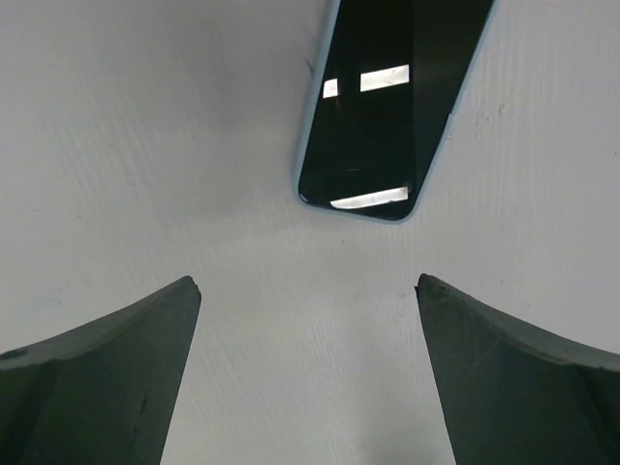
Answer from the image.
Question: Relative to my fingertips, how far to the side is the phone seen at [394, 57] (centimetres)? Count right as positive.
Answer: +4.2

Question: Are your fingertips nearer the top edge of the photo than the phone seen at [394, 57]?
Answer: no

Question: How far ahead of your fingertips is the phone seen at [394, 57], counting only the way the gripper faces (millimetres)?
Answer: 104

